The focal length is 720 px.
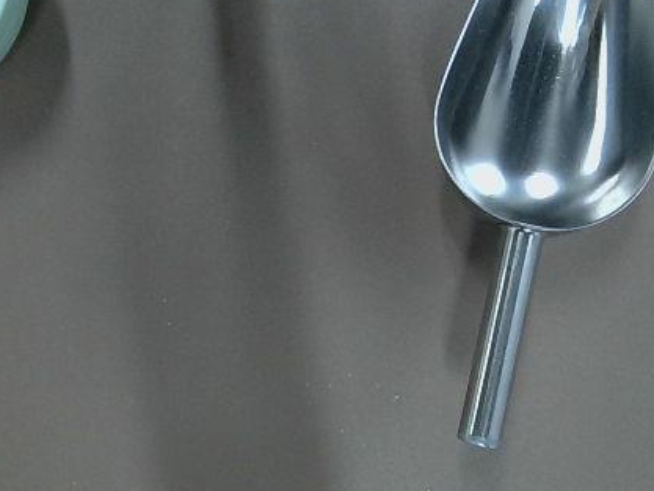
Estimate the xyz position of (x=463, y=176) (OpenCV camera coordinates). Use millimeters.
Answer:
(60, -30, 318)

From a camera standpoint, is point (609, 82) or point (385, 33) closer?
point (609, 82)

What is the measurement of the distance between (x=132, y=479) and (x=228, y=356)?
8.1cm

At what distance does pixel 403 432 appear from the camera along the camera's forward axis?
0.356m

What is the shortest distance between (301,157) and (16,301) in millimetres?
166

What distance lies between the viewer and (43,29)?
377 millimetres

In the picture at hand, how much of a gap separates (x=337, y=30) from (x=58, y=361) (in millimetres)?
220

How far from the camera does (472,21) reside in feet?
1.066

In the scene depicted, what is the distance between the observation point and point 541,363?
0.350 m

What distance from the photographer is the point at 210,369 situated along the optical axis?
366 mm

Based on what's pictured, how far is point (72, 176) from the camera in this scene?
37.4 centimetres

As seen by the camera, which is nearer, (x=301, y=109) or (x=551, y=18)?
(x=551, y=18)

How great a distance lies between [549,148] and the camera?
328 millimetres

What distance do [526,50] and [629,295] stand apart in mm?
126

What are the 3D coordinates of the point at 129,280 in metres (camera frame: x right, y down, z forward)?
(-0.101, 0.018, 0.370)

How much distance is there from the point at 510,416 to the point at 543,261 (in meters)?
0.078

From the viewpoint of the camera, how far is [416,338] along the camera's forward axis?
0.356 meters

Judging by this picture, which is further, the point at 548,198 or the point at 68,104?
the point at 68,104

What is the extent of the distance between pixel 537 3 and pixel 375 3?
0.253 ft

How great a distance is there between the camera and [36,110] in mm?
377

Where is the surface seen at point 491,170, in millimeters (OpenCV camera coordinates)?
(74, -34, 326)
